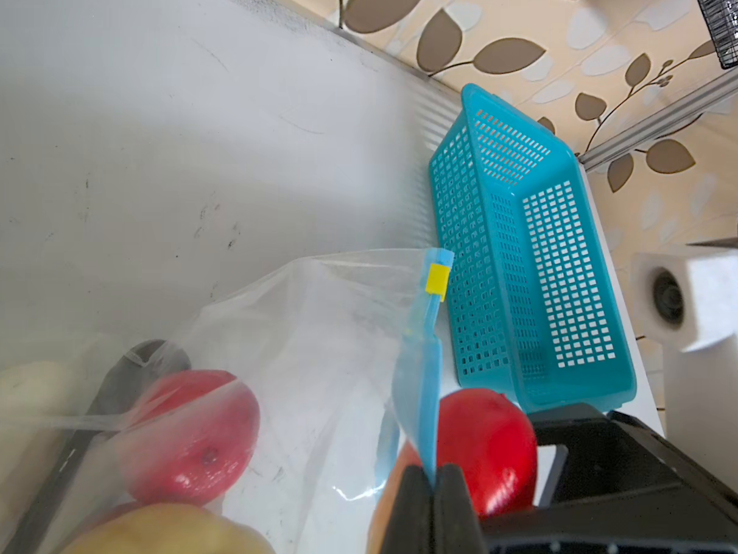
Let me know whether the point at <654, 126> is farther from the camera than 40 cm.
yes

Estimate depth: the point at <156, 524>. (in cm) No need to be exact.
18 cm

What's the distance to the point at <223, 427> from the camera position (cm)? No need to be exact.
21 cm

